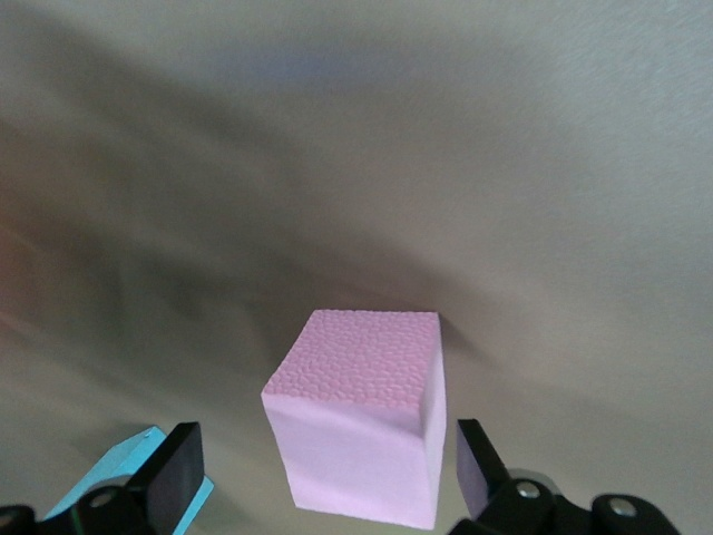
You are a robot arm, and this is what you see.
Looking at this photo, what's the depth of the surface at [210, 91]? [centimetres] 17.1
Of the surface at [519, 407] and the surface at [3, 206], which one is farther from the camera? surface at [3, 206]
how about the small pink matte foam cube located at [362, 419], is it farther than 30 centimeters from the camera No
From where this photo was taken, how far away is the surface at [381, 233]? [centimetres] 17.9
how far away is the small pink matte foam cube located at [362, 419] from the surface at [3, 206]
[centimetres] 23.2
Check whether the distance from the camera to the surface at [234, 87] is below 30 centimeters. Yes
